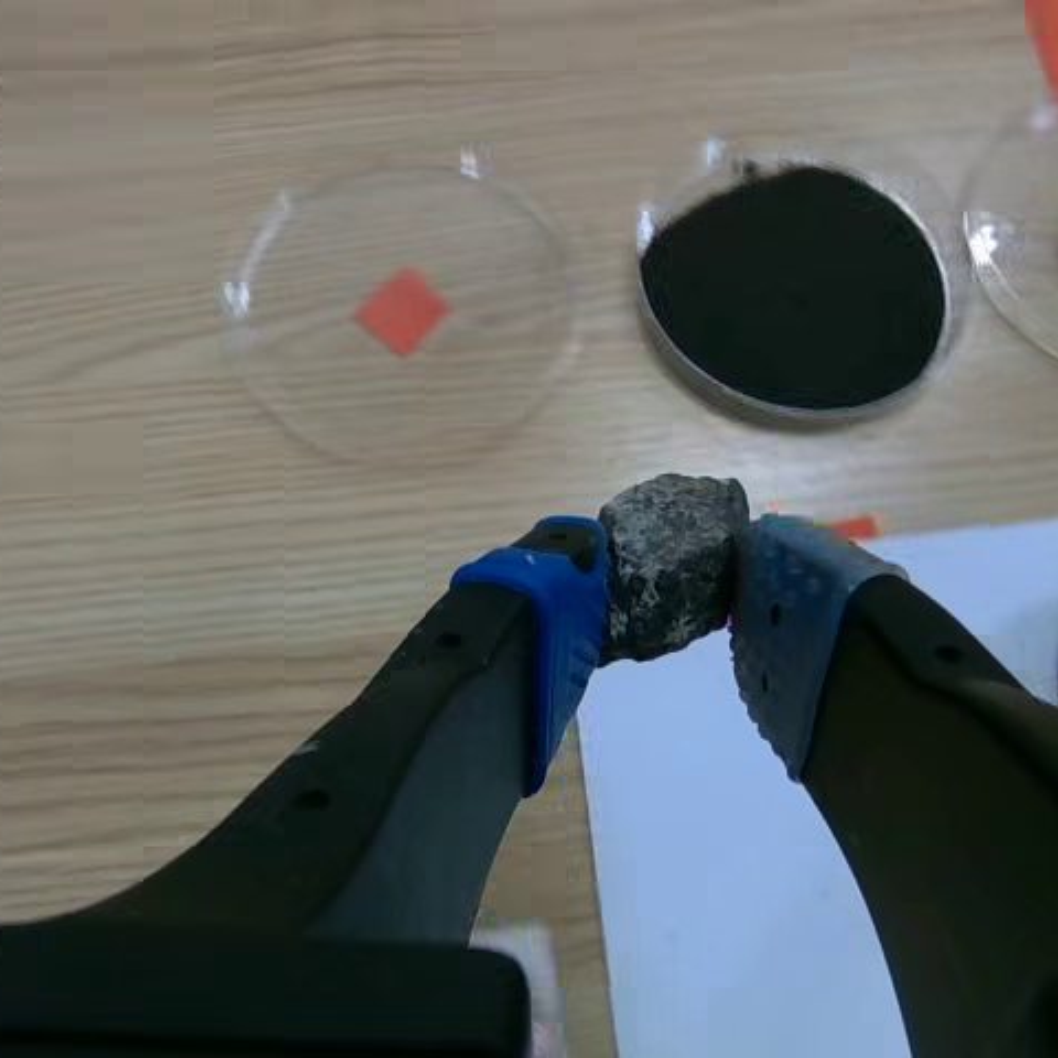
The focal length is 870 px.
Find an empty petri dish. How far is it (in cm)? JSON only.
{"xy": [395, 316], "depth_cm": 22.5}
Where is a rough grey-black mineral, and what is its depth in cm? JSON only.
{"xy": [675, 563], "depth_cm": 14.0}
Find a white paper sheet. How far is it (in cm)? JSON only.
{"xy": [743, 882], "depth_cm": 18.9}
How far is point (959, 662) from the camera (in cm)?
10.0
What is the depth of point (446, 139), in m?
0.242
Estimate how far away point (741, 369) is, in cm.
21.8
